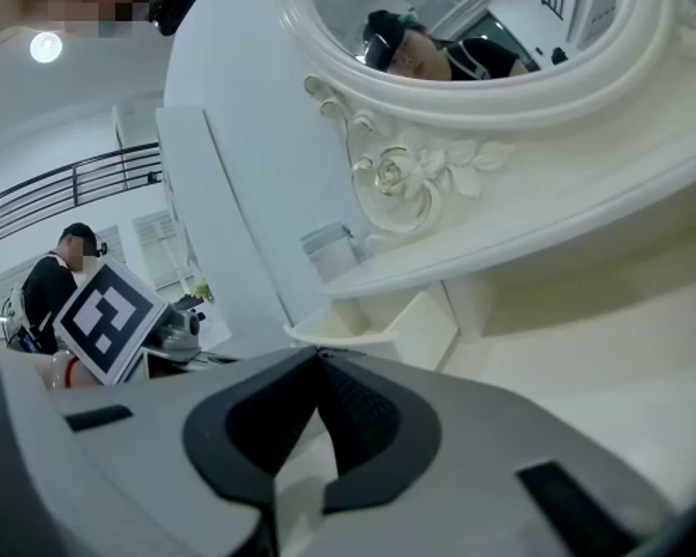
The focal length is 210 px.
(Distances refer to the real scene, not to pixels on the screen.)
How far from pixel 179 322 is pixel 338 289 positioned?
16.1 cm

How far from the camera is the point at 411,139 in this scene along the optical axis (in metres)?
0.229

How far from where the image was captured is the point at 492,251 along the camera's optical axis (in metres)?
0.125

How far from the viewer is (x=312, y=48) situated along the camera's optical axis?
214 millimetres

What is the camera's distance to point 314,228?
1.738ft

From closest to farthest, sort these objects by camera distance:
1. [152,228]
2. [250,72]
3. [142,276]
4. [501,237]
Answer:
[501,237]
[250,72]
[142,276]
[152,228]

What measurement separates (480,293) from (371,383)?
0.159 meters

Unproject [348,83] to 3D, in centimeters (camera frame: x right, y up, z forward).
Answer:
(0.9, 26.9, 22.2)

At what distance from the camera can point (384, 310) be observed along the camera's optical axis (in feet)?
0.782

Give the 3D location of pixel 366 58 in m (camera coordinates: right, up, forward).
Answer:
(0.037, 0.300, 0.201)

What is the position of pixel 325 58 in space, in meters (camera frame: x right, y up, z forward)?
(-0.023, 0.327, 0.215)

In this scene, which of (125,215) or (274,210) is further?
(125,215)

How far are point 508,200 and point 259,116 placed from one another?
65.6cm

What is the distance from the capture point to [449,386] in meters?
0.075

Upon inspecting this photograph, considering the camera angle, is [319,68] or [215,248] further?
[215,248]

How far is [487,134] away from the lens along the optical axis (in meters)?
0.175

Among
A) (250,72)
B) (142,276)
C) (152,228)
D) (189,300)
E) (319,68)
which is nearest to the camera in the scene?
(319,68)

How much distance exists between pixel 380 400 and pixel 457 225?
0.797 feet

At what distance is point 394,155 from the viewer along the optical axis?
0.793 ft

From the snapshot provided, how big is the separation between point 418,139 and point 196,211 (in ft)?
2.831

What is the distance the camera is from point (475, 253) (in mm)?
133

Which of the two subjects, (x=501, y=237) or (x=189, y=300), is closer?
(x=501, y=237)

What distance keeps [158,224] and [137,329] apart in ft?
12.020
